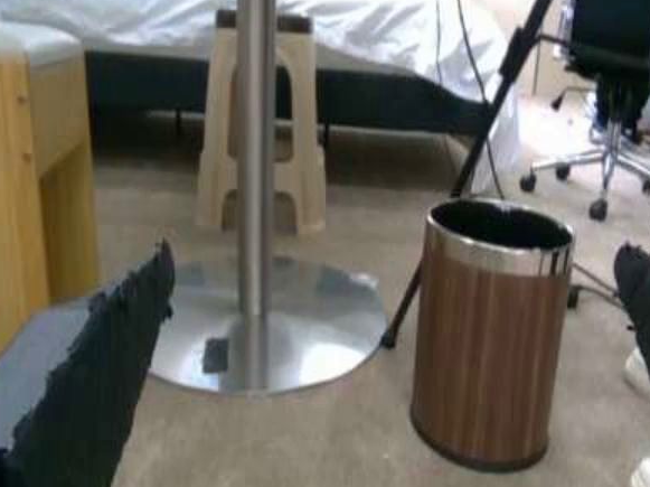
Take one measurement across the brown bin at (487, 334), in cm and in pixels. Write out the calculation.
Actual size ≈ 19.4 cm
Edges: (419, 326), (560, 344)
Size in pixels = √((560 − 419)² + (344 − 326)²) = 142 px
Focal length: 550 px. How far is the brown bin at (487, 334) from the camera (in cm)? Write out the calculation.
Depth = focal length × actual size / size in pixels = 550 × 19.4 / 142 = 75.1 cm
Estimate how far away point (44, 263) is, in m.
0.83
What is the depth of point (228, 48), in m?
1.50
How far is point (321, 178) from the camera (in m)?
1.63
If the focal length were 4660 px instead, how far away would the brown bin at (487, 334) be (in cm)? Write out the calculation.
Depth = focal length × actual size / size in pixels = 4660 × 19.4 / 142 = 636.6 cm
